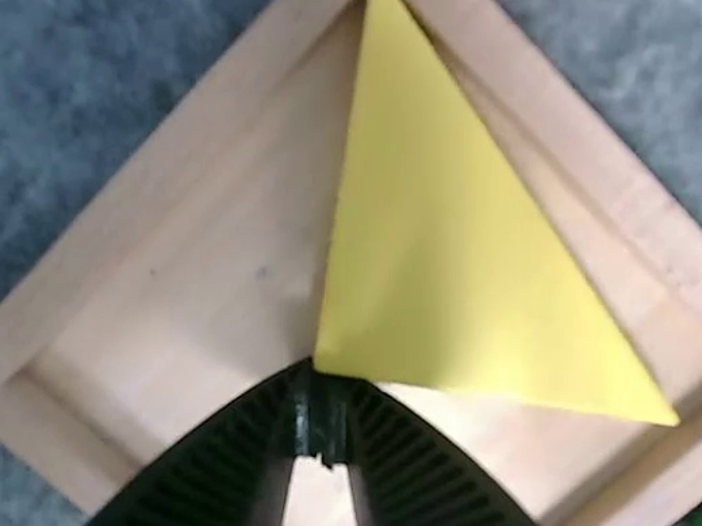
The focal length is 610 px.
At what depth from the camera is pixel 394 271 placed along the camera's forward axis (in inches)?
4.30

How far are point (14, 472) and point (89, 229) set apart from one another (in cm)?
6.0

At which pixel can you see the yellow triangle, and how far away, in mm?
(455, 237), 108 mm

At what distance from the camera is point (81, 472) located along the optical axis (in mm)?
122

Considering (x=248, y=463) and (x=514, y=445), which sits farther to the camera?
(x=514, y=445)

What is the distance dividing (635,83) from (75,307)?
0.368 ft

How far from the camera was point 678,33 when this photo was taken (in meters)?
0.109

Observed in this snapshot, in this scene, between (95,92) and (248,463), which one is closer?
(248,463)

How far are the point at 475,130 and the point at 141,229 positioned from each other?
0.062 metres

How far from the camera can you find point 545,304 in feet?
0.361

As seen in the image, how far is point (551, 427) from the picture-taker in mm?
123

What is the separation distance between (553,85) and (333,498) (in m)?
0.091

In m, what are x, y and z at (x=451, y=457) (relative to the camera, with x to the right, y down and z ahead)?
(0.016, 0.030, 0.095)

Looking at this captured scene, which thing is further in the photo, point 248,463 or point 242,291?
point 242,291

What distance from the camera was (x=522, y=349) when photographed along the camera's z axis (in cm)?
11.1

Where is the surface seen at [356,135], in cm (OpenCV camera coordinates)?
(0.1, -2.2, 10.5)

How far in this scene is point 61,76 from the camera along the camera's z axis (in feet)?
0.377

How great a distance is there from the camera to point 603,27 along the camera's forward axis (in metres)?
0.109
